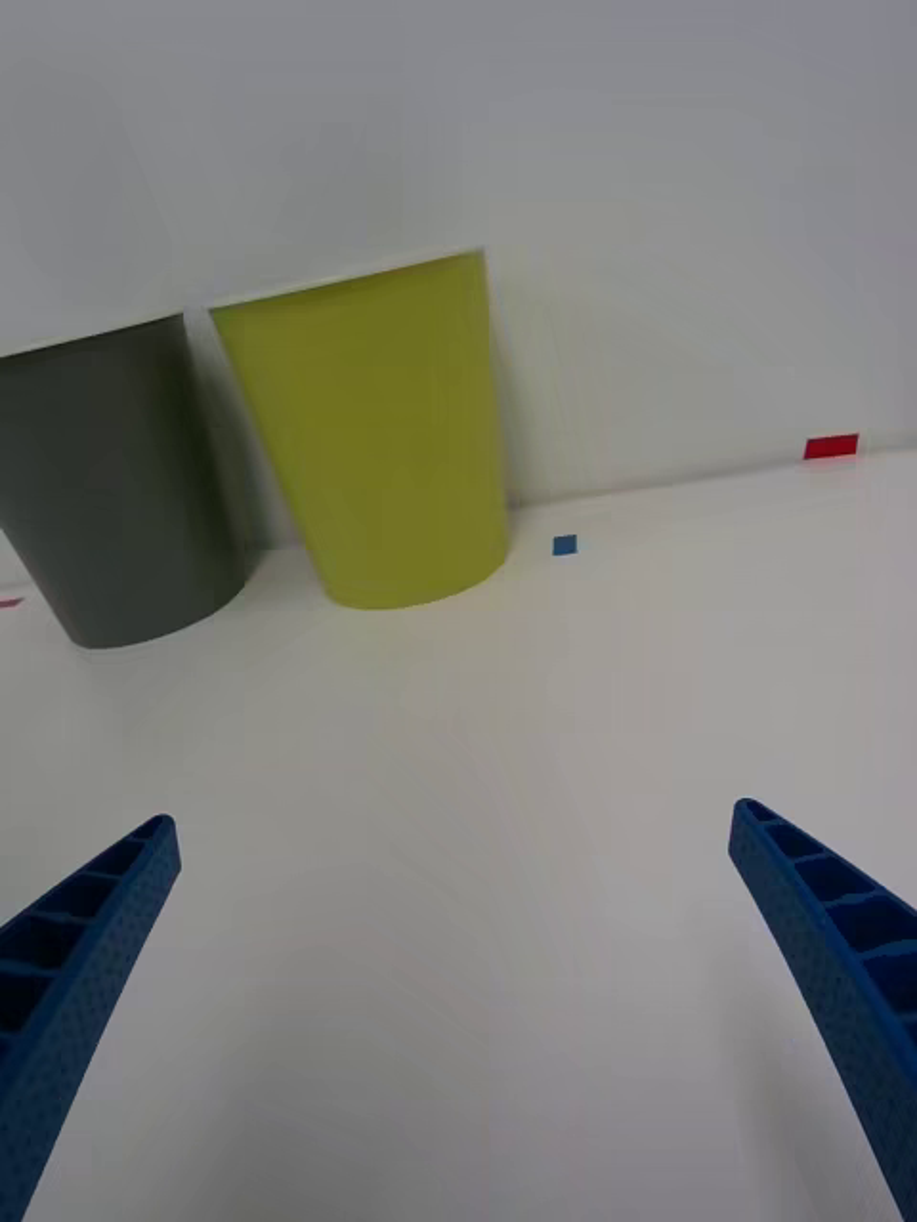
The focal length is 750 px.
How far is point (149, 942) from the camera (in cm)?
31.8
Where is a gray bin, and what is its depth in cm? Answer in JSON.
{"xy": [115, 499], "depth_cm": 53.8}
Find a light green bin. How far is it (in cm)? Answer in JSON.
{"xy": [383, 442], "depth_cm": 49.0}
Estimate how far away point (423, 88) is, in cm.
53.5
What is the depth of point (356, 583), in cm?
55.6
